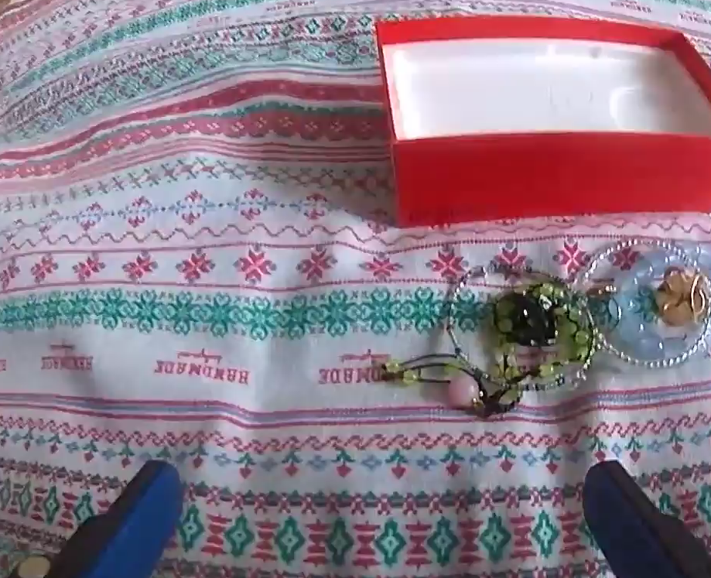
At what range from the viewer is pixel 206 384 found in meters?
0.185

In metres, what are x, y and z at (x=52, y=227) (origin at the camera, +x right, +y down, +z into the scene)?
(-0.166, -0.037, 0.222)

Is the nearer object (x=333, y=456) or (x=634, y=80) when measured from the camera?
(x=333, y=456)

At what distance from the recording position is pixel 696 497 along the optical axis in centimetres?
13.2

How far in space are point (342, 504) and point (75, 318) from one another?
0.480 ft

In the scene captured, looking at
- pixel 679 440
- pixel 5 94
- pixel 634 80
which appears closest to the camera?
pixel 679 440

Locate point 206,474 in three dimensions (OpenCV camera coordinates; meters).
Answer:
(-0.056, 0.068, 0.162)

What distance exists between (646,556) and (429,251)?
0.157m

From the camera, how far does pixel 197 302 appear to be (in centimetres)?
19.8

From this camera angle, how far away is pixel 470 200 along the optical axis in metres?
0.203

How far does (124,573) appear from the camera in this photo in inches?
2.84

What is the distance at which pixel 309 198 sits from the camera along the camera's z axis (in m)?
0.223

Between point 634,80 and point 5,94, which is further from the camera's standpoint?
point 5,94

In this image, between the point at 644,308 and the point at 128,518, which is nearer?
the point at 128,518

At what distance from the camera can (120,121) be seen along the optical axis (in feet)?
0.904

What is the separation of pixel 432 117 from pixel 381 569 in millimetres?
185

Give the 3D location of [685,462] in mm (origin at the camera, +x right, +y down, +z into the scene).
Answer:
(127, 64, 142)

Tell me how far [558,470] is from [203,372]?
0.473ft

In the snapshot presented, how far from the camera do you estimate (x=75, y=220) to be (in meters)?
0.224

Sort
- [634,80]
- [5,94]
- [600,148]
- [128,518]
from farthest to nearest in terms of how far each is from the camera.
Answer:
[5,94] > [634,80] > [600,148] > [128,518]

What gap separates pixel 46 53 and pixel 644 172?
527mm

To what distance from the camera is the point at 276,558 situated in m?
0.143

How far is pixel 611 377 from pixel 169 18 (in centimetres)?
42.8
